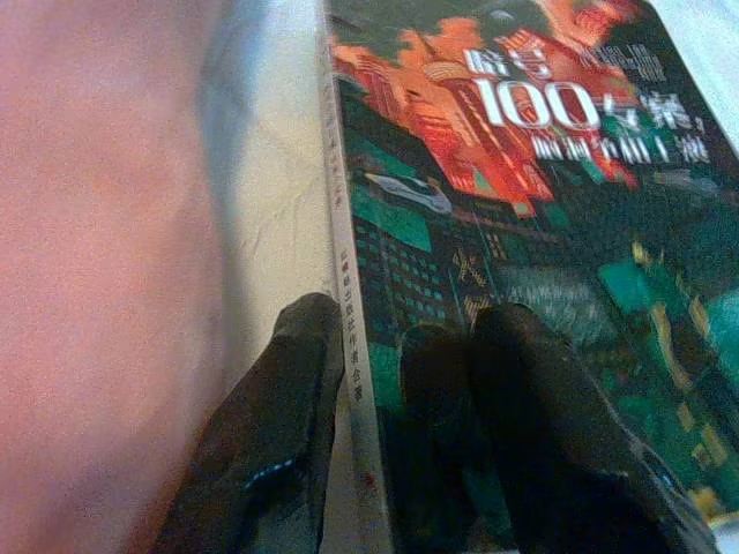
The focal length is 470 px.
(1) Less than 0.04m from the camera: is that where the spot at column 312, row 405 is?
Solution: no
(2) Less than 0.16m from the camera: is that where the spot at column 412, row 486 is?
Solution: yes
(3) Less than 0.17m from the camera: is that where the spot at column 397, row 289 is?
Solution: yes
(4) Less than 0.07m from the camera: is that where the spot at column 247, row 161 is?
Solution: no
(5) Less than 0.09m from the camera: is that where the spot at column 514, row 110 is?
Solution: no
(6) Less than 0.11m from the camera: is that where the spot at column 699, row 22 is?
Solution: no
